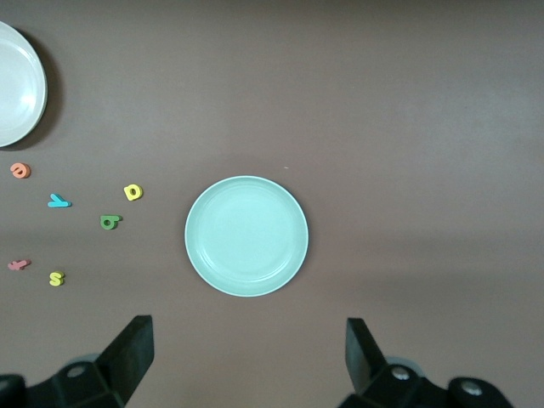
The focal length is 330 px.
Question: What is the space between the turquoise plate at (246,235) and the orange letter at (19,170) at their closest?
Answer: 284 mm

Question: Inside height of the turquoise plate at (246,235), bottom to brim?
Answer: 18 mm

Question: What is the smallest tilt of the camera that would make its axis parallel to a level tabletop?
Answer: 83 deg

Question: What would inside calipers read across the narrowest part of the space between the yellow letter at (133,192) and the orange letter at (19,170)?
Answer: 166 mm

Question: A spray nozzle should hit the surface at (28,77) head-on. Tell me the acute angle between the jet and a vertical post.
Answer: 10 deg

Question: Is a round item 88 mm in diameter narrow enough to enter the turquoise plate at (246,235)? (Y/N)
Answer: Y

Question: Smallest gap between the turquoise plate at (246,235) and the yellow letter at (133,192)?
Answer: 91 mm

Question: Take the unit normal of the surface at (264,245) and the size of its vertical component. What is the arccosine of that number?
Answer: 0 deg

